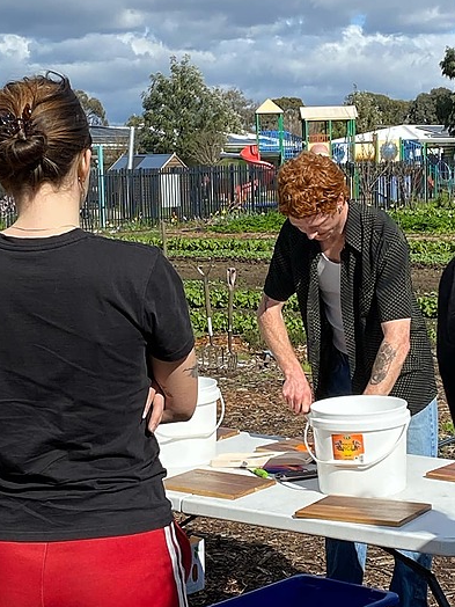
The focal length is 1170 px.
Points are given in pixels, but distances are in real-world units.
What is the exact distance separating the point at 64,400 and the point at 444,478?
6.30 ft

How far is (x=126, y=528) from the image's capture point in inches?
87.9

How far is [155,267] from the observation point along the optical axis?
219 cm

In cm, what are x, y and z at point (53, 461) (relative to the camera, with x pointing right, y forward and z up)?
(-33, 223, -30)

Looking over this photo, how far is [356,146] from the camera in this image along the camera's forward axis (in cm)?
4135

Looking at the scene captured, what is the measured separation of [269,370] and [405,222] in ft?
62.8

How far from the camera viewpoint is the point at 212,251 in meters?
22.6

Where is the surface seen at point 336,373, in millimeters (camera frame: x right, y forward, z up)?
(409, 4391, -263)

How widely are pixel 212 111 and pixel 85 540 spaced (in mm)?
62042

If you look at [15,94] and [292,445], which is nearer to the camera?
[15,94]

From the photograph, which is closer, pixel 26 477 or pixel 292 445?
pixel 26 477

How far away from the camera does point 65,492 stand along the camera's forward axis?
222cm

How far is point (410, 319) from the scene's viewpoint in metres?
4.12

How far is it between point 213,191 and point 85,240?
1337 inches

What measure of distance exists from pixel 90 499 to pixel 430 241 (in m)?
20.9

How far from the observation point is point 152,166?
50.5 metres

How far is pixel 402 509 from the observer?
3433 mm

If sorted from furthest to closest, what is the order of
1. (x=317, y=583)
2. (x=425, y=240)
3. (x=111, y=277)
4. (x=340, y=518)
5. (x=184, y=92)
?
(x=184, y=92)
(x=425, y=240)
(x=317, y=583)
(x=340, y=518)
(x=111, y=277)

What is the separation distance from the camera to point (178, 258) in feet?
69.9

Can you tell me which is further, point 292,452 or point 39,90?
point 292,452

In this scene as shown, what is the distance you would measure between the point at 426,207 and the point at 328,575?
2847 cm

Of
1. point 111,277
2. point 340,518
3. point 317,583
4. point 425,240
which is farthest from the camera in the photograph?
point 425,240

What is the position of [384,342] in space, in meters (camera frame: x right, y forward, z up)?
(0.55, 4.04, -0.13)
